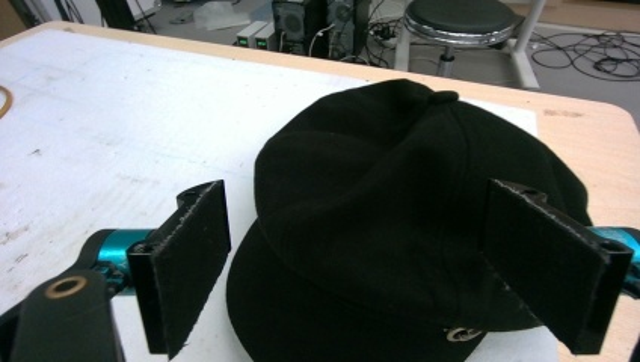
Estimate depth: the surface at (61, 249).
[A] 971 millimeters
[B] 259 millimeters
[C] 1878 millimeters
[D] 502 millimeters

B

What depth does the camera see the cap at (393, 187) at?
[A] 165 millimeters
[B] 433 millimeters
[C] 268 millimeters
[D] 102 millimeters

A

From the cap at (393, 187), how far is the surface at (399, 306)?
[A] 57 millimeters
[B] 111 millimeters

A

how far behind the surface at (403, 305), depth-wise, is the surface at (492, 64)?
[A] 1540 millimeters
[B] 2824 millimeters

A

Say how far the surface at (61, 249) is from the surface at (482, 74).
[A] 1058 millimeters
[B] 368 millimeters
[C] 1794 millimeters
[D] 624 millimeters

C

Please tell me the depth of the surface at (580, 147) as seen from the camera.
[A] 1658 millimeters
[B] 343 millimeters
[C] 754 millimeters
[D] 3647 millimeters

B

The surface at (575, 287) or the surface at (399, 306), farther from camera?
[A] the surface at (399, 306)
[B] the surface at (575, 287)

A

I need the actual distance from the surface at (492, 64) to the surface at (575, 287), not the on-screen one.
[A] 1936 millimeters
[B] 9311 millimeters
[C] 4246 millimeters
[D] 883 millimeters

A

